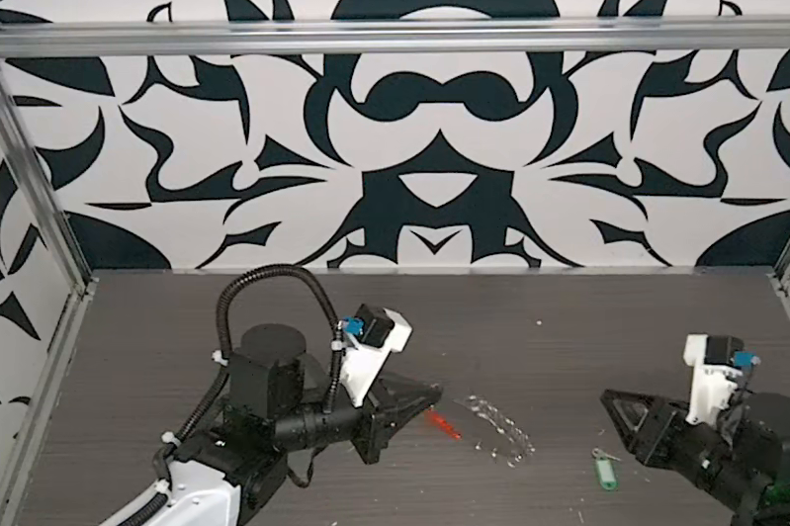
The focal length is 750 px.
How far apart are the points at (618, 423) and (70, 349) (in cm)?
86.2
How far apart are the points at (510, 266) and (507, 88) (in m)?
0.332
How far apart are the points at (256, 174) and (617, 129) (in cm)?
54.3
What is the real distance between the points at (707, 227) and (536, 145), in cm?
34.1
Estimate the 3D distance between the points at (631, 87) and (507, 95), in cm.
17.3
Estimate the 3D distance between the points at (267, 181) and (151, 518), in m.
0.721
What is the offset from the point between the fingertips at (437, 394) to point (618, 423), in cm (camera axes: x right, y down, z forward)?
19.0, 3.1, -0.1
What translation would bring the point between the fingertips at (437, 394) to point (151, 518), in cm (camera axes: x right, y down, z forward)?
-21.7, 7.5, -24.9
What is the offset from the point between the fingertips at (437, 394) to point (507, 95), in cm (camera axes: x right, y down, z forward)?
11.0, -40.2, 26.0
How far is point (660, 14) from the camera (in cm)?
96.2
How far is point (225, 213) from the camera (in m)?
1.201
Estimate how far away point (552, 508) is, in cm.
97.3
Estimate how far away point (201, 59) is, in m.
1.000
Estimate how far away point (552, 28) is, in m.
0.961
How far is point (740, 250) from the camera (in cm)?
126.2
